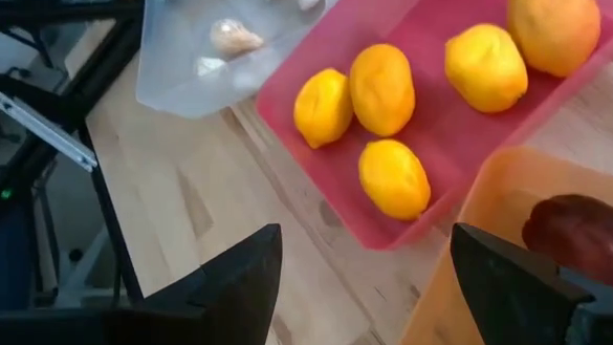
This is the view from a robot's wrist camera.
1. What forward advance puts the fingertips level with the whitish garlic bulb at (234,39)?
approximately 33.7 centimeters
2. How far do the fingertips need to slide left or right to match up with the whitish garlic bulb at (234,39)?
13.9 centimeters to the left
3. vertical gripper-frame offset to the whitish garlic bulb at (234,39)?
7.1 centimeters up
